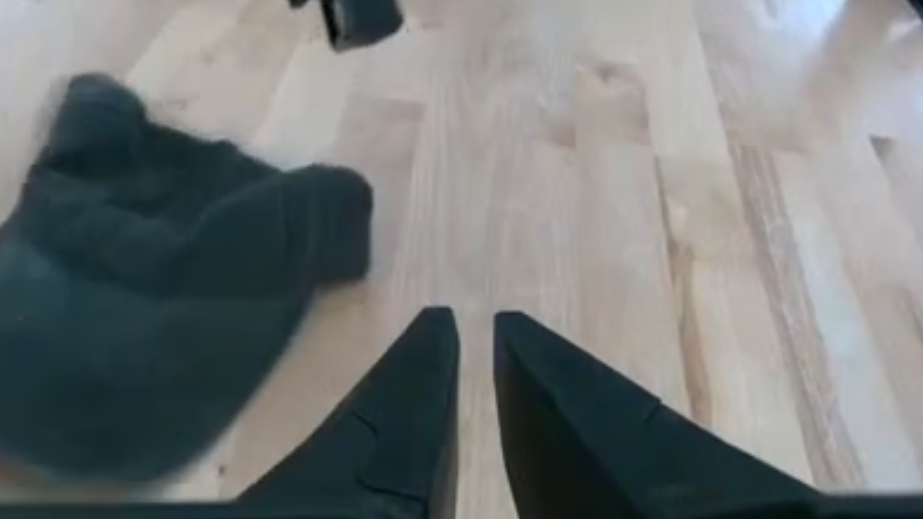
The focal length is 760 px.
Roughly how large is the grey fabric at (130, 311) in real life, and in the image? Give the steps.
Actual span ≈ 17.8 cm
Edges: (31, 467), (236, 149)
Span in the image = √((236 − 31)² + (467 − 149)²) = 378 px
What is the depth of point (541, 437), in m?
0.080
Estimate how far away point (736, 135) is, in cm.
47.6
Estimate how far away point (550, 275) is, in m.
0.381
